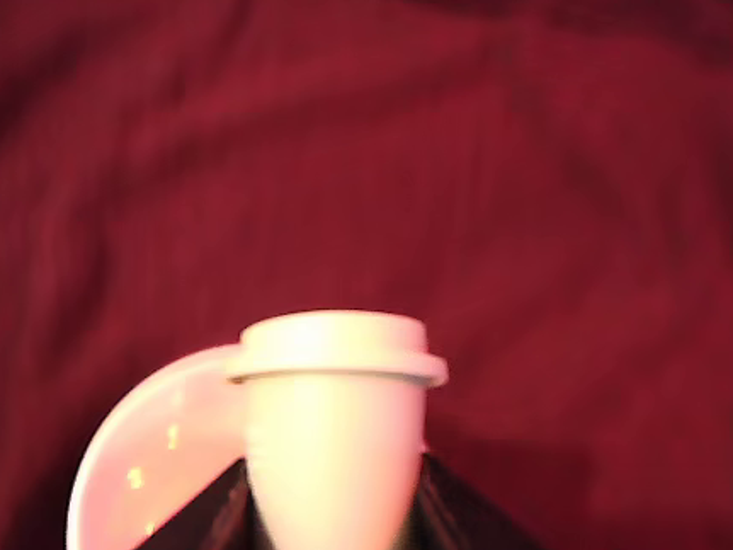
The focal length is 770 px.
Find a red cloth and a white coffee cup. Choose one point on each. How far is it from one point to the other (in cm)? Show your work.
Red cloth: at (77, 137), depth ≈ 30.3 cm
White coffee cup: at (337, 380), depth ≈ 10.5 cm
Gap across the image ≈ 12.1 cm
Depth gap = 30.3 - 10.5 = 19.8 cm
Straight-line distance = sqrt(gap across the image^2 + depth gap^2) = sqrt(12.1^2 + 19.8^2) = 23.2 cm
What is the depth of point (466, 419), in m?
0.274
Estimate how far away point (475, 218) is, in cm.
32.0
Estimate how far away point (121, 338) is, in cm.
26.5
